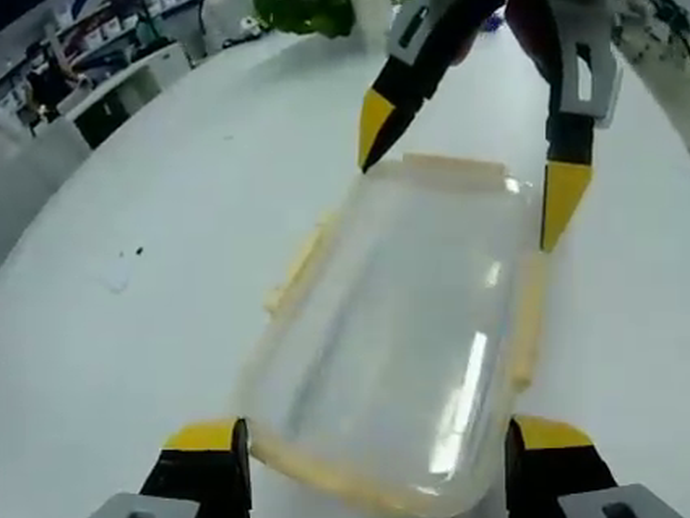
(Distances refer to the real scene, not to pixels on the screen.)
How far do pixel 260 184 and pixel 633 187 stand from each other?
0.372 metres

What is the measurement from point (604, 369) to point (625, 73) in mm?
545

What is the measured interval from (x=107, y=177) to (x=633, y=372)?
0.774 metres

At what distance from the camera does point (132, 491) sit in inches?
6.80

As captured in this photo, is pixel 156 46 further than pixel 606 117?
Yes

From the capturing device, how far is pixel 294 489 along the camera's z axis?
0.162m

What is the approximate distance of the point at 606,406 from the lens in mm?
141

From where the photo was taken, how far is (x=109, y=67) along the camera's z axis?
10.216ft

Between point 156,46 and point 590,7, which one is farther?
point 156,46

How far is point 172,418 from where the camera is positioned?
0.206 metres

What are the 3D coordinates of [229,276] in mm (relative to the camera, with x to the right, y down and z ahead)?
(-96, 15, 277)

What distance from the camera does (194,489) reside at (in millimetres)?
66

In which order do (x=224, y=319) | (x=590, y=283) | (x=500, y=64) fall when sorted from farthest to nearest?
(x=500, y=64), (x=224, y=319), (x=590, y=283)

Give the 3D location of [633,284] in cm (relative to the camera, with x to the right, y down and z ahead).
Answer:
(20.1, 1.8, 17.8)

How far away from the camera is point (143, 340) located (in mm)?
258

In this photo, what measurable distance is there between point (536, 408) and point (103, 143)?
1027mm

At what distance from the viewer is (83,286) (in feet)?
1.104

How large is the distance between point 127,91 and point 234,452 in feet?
10.699

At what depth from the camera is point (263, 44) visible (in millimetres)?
862

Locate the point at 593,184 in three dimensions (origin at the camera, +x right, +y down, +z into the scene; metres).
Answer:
(0.218, -0.067, 0.243)

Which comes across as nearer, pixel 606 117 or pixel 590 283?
pixel 606 117

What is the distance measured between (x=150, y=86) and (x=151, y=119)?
2.240m

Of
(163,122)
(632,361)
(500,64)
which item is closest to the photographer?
(632,361)
